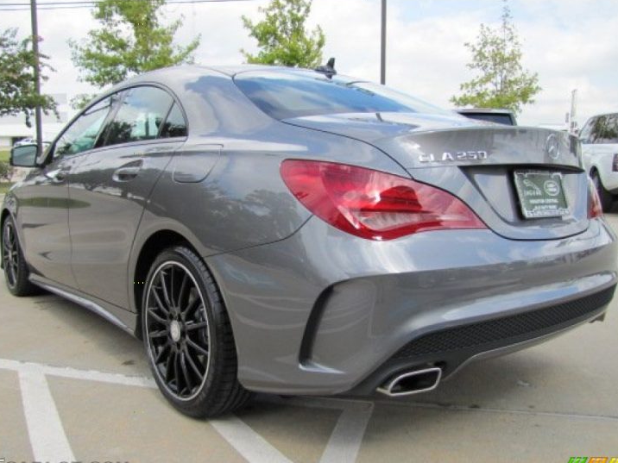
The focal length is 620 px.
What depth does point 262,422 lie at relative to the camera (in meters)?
2.75

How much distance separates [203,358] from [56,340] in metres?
1.73

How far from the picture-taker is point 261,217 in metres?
2.31

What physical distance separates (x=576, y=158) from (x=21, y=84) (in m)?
18.9

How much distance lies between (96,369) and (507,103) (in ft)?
71.0

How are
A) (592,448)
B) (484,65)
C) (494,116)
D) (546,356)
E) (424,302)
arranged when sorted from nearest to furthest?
(424,302), (592,448), (546,356), (494,116), (484,65)

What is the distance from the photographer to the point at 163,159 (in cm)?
291

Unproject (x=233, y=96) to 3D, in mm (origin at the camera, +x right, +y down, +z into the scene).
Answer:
(-346, -620, 2830)

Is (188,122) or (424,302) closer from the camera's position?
(424,302)

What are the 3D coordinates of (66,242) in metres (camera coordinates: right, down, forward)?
(-1.53, 0.07, 3.87)

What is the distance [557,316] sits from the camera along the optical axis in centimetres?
249

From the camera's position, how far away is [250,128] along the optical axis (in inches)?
103

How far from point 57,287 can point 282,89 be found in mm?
2252

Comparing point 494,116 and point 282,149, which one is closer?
point 282,149

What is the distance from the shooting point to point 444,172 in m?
2.25

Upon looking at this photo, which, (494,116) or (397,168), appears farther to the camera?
(494,116)

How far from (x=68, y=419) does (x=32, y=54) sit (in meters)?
18.5

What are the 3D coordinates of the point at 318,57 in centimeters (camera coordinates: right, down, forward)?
(30, -585, 2079)

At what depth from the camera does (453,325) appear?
2127 mm

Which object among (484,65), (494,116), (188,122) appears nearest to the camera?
(188,122)

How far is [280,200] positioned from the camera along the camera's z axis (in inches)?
89.2

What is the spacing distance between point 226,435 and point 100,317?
7.12ft

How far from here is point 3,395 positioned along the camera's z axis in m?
3.05
